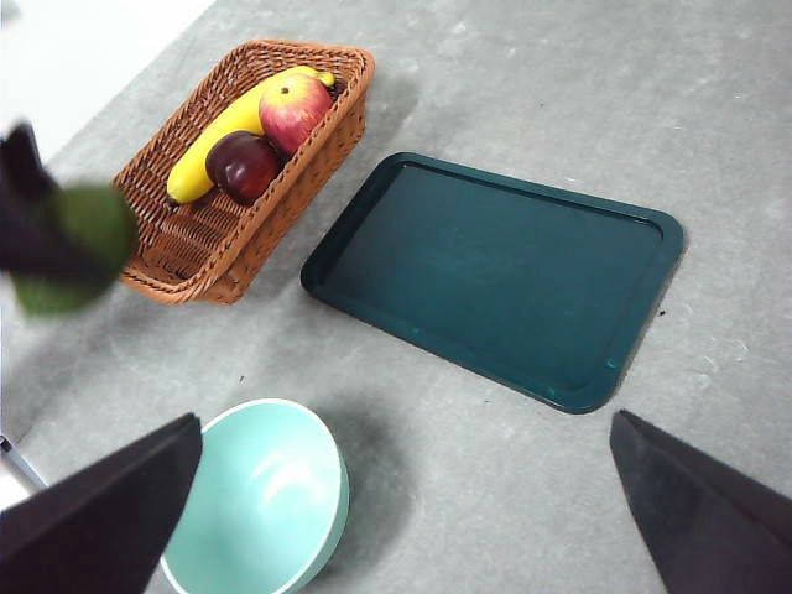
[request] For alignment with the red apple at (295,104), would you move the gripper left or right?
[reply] left
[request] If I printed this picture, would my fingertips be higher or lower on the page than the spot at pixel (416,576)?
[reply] higher
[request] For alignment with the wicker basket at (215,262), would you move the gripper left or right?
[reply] left
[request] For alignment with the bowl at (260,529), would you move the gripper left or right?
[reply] left
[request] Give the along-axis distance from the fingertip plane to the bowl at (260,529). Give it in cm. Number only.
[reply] 18.1
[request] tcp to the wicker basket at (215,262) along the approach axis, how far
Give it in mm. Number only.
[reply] 308
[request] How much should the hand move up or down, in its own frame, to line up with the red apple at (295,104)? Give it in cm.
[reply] up by 5.1
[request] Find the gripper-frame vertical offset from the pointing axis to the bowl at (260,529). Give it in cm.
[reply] down by 20.2
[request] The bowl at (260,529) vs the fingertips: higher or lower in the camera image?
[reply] lower
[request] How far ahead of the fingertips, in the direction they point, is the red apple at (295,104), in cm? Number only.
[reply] 41.4
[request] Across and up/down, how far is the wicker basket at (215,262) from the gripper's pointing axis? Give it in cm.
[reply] left by 14.7 / down by 6.0
